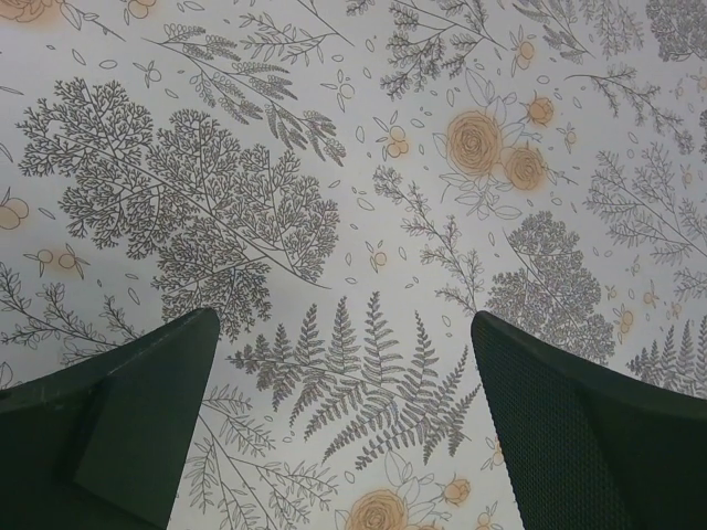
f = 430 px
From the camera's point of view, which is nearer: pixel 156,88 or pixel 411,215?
pixel 156,88
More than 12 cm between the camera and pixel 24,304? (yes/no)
yes
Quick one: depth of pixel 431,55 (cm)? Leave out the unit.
25.0
